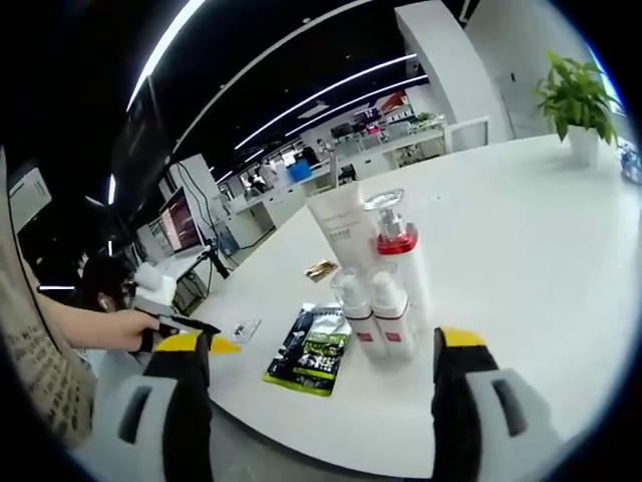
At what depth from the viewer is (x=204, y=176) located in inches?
160.05

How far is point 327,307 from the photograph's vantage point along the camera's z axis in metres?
0.342

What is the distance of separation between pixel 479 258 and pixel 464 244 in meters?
0.051

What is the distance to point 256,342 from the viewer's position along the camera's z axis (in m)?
0.333

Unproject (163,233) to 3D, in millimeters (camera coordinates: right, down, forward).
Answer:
(-3911, -153, 4212)

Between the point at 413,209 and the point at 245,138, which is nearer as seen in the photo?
the point at 413,209

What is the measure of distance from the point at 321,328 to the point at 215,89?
139.66 inches

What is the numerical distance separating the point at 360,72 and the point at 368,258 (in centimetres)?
493.8

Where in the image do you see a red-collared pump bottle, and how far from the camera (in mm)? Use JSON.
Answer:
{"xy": [397, 253], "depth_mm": 179}

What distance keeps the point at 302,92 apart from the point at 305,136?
4.975ft

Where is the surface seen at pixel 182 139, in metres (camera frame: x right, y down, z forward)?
(-2.637, -1.928, 3.073)

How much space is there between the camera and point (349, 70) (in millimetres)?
3328

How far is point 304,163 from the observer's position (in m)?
3.006

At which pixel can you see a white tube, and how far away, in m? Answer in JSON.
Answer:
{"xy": [342, 230], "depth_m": 0.211}

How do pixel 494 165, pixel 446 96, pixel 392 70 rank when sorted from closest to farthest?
pixel 494 165
pixel 446 96
pixel 392 70

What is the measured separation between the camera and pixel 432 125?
11.828ft

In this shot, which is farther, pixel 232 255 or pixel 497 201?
pixel 232 255

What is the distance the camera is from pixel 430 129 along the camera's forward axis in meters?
3.675

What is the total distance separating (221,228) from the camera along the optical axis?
3.845m
